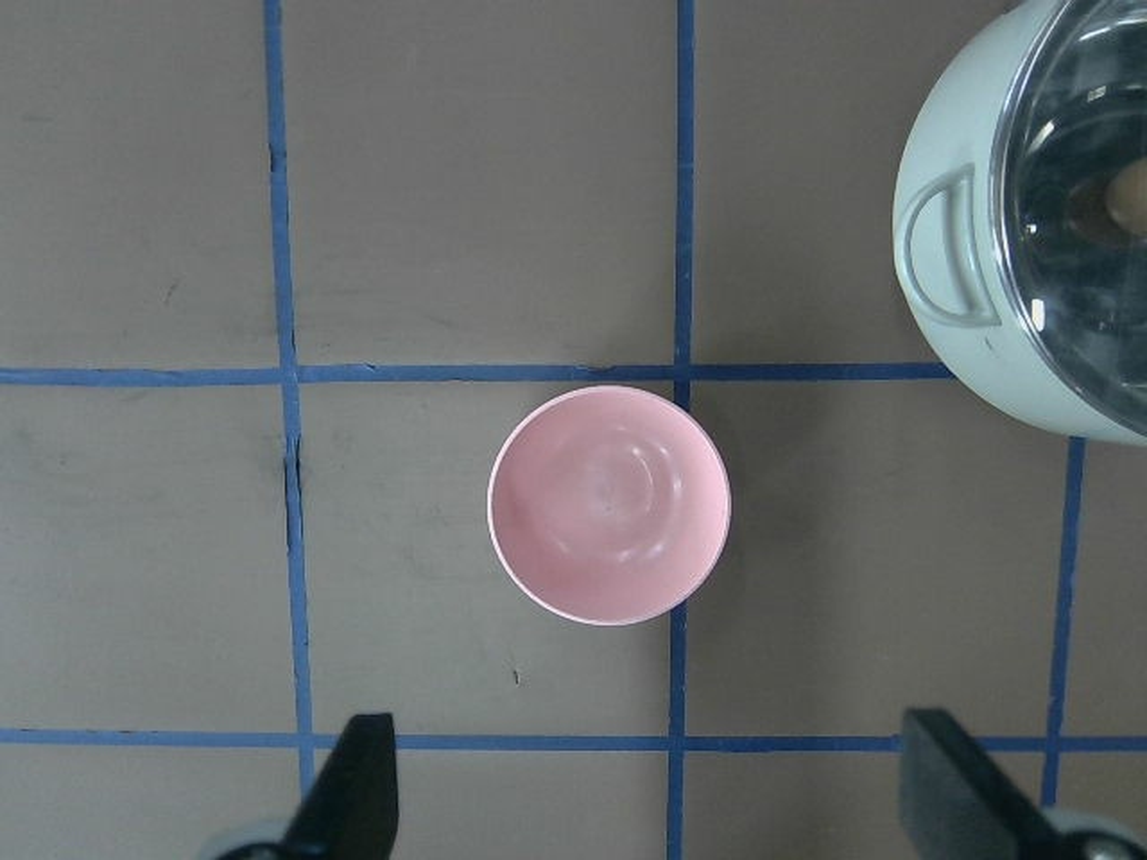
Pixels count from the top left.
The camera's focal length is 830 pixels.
The photo places the bowl at a depth of 19.8 in.
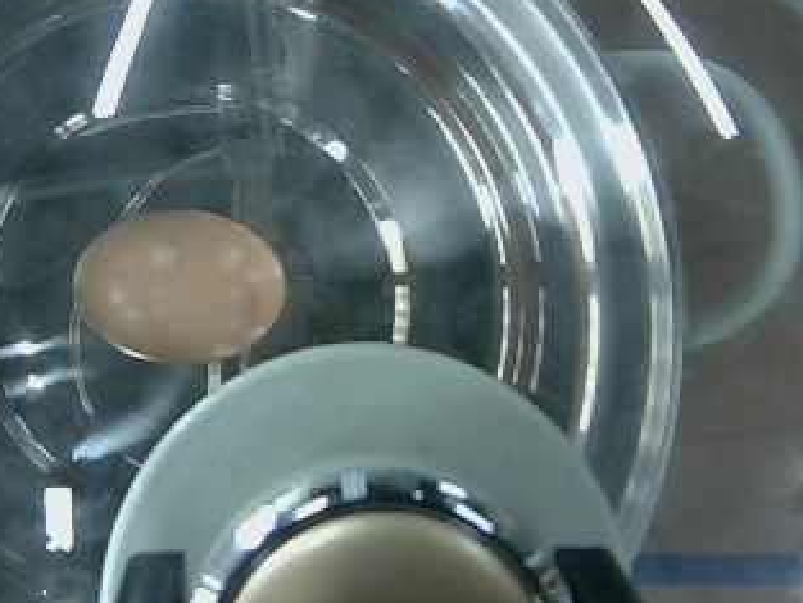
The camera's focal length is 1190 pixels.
The photo places the egg seen at (173, 283) at a depth of 9.8 in.
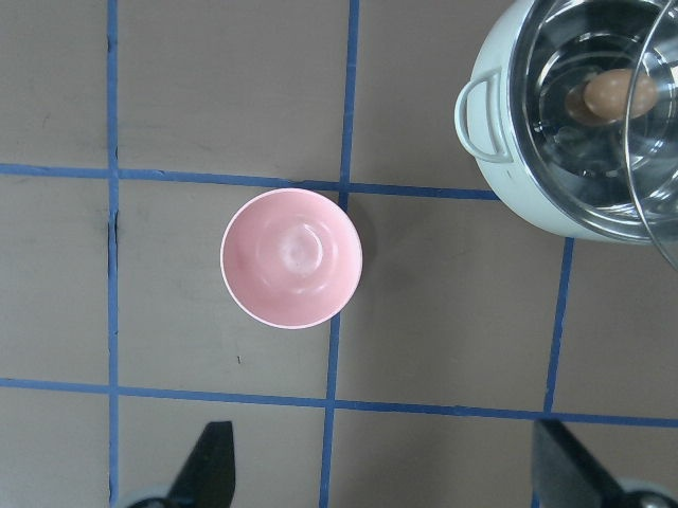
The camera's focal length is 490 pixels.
The photo places the egg seen at (606, 92) at a depth of 16.6 in.
